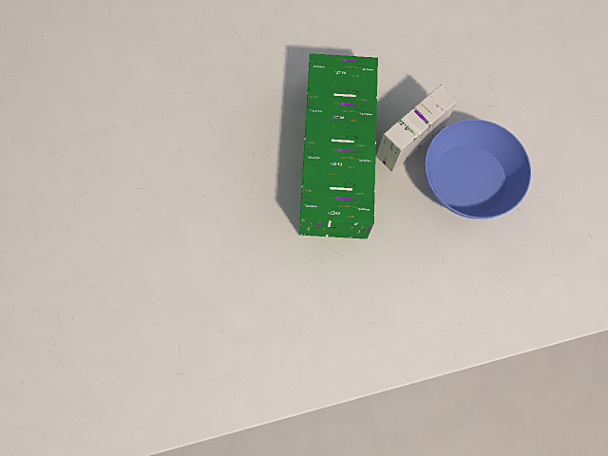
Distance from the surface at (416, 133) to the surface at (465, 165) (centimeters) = 8.4 cm
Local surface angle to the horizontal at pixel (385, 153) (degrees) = 90°
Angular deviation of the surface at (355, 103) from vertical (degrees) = 90°
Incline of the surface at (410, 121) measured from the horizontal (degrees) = 0°
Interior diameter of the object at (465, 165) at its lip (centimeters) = 10.8 cm
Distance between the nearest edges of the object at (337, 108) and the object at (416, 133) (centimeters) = 0.7 cm
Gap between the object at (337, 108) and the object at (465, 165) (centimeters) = 5.4 cm
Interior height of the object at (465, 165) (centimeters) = 3.4 cm
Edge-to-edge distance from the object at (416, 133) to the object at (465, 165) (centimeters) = 0.9 cm
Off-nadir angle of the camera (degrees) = 16°
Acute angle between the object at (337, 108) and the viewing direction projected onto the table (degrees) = 1°
